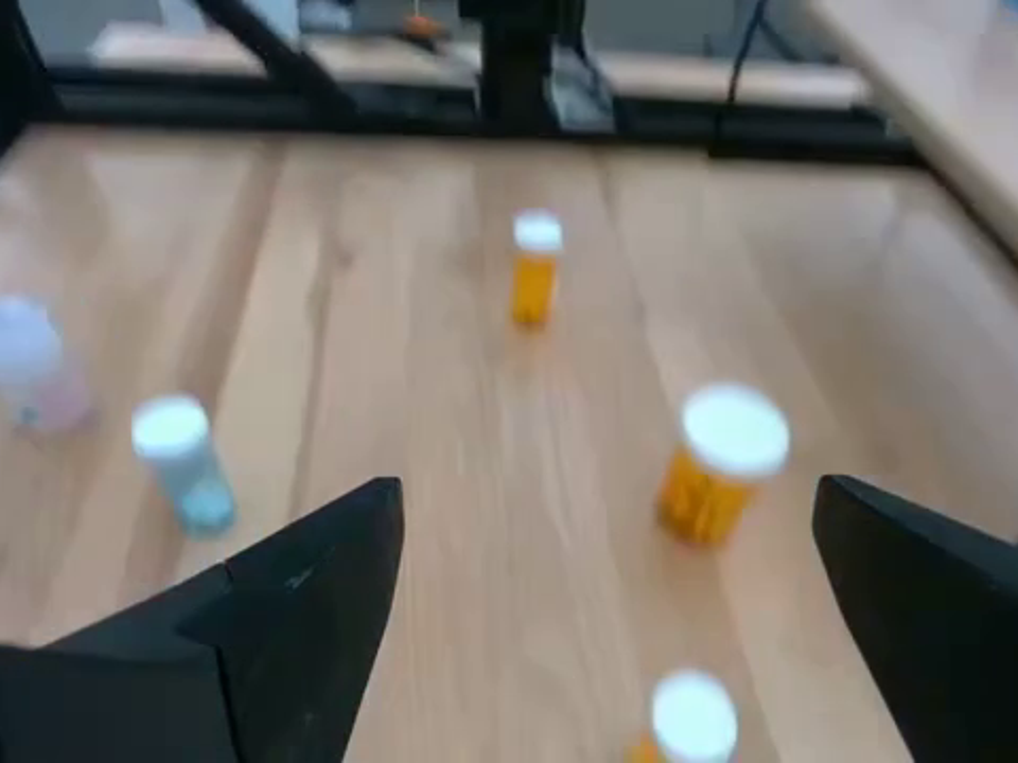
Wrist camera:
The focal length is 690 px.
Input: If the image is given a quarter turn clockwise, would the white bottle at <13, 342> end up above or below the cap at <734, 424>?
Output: Above
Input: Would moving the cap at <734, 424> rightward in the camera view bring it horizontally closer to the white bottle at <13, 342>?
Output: No
